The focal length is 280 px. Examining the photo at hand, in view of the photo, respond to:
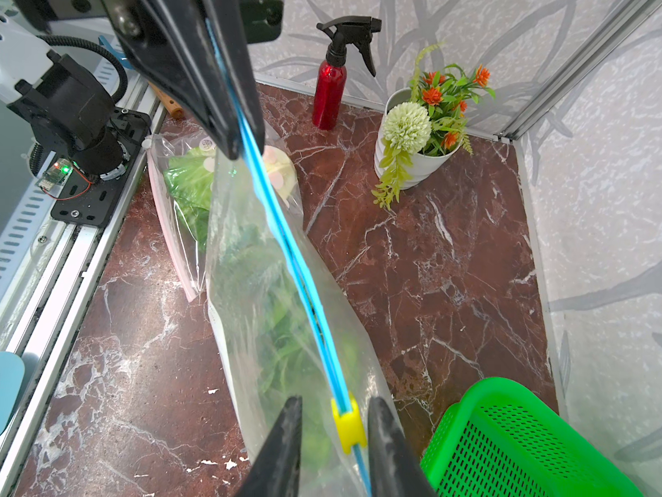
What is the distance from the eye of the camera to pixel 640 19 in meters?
0.431

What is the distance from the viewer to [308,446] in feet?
0.720

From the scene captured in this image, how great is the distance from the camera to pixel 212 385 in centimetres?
36.7

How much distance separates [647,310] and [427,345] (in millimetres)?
297

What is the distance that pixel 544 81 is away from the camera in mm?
564

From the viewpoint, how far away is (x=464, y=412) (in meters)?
0.317

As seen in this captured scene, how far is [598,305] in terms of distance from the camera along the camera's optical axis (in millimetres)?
438

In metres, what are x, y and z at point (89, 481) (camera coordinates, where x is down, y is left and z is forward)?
(0.246, 0.273, 0.315)

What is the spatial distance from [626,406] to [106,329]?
717 millimetres

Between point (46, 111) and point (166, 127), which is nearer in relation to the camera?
point (46, 111)

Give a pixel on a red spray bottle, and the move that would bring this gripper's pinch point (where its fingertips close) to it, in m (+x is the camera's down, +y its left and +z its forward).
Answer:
[331,85], offset (-0.302, 0.000, 0.367)

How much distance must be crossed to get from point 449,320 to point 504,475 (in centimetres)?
20.4

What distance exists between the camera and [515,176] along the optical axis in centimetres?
59.0

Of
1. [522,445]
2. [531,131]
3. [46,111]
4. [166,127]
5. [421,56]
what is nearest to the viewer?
[46,111]

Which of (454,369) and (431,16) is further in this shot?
(431,16)

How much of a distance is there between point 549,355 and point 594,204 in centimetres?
25.2

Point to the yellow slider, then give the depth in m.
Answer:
[347,424], 0.077 m

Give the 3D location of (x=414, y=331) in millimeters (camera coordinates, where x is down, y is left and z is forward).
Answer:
(123, -132, 438)

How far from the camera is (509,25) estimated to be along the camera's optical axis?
0.493m
